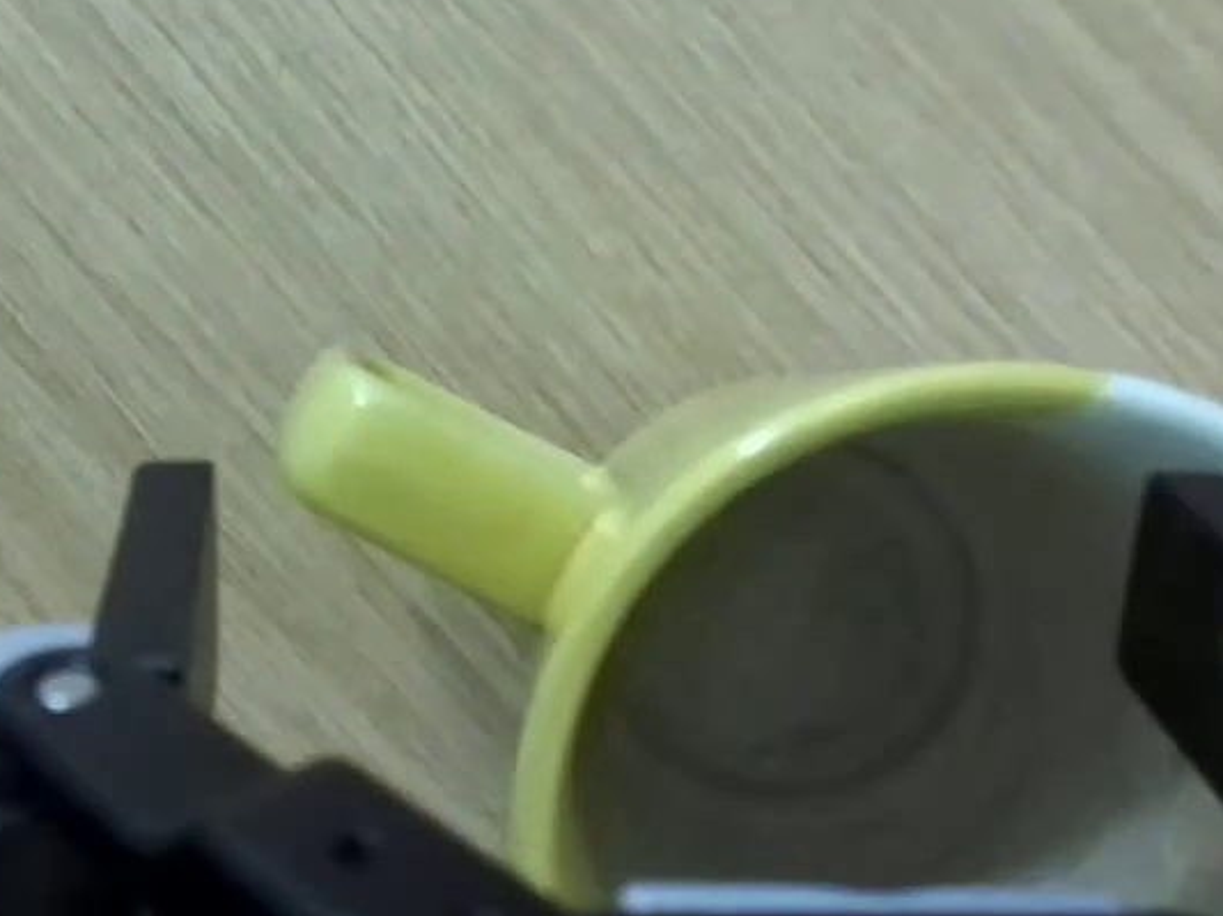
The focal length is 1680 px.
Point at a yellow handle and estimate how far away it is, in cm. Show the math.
Position in the image: (450, 478)
Edge pixels: (290, 404), (571, 550)
Size in pixels = sqrt((571 - 290)**2 + (550 - 404)**2) = 317 px
Real size ~ 3.3 cm
Depth = focal length * real size / size in pixels = 1680 * 3.3 / 317 = 17.5 cm
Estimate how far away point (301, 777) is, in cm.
9.8
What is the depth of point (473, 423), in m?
0.177
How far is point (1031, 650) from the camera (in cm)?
24.8
